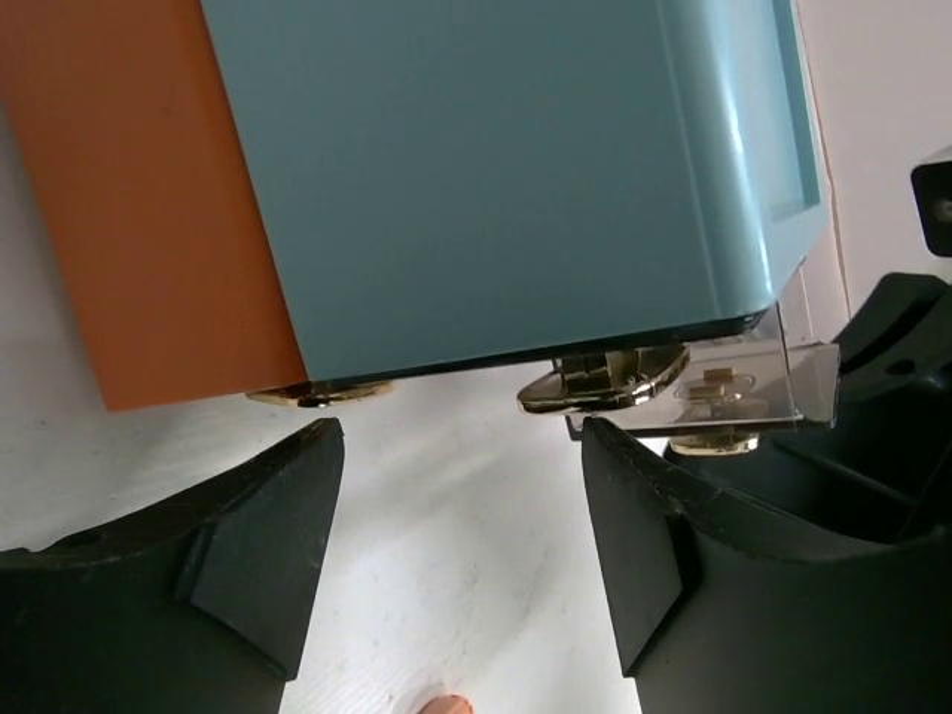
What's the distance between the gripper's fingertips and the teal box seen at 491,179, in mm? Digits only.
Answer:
89
